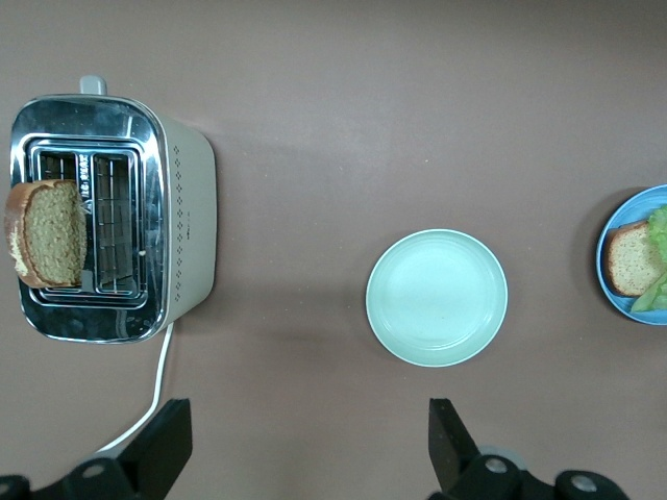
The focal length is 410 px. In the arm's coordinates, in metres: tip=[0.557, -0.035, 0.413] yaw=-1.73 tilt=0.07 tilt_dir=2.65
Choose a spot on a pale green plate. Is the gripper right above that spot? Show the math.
Pale green plate: at (437, 296)
Where the gripper would land: (336, 253)
Gap right in the image ≈ 0.145 m
Gap up in the image ≈ -0.064 m
Image right, in the arm's axes = (cos(yaw), sin(yaw)) = (cos(-1.73), sin(-1.73)) = (-0.159, -0.987)
Image up, in the arm's axes = (-sin(yaw), cos(yaw)) = (0.987, -0.159)
Move = gap right × image right + gap up × image up = 0.145 × (-0.159, -0.987) + (-0.064) × (0.987, -0.159) = (-0.086, -0.133) m
Goal = tip + move = (0.557, -0.035) + (-0.086, -0.133) = (0.471, -0.168) m
Length of the move = √((-0.086)² + (-0.133)²) = 0.158 m
Lined up (within 0.02 m)? 0.158 ≥ 0.02, so no
